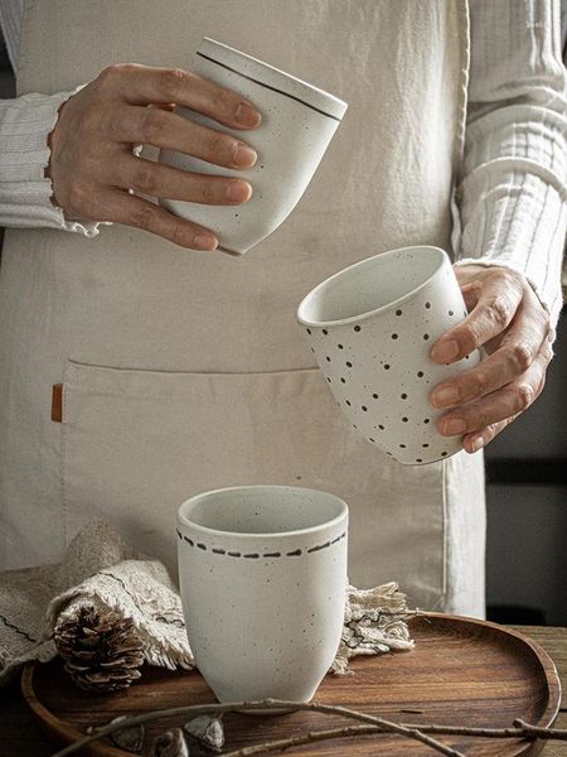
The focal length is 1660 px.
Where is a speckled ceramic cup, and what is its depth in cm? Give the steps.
Position in the image: (263, 589)
Edges: (261, 486), (266, 713)
Size in pixels = √((266 - 261)² + (713 - 486)²) = 227 px
Physical size ≈ 10.7 cm
Distance = focal length · physical size / size in pixels = 1660 · 10.7 / 227 = 78.2 cm
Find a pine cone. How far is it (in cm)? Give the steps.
Position in the image: (100, 650)
Edges: (62, 621), (135, 679)
Size in pixels = √((135 - 62)² + (679 - 621)²) = 93 px
Physical size ≈ 4.6 cm
Distance = focal length · physical size / size in pixels = 1660 · 4.6 / 93 = 82.1 cm
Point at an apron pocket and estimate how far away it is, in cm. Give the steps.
Position in the image: (236, 448)
Edges: (66, 418), (440, 512)
Size in pixels = √((440 - 66)² + (512 - 418)²) = 386 px
Physical size ≈ 24.3 cm
Distance = focal length · physical size / size in pixels = 1660 · 24.3 / 386 = 104.5 cm
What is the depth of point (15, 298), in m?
1.09
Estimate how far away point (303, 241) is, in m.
1.04
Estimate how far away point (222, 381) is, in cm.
103.6
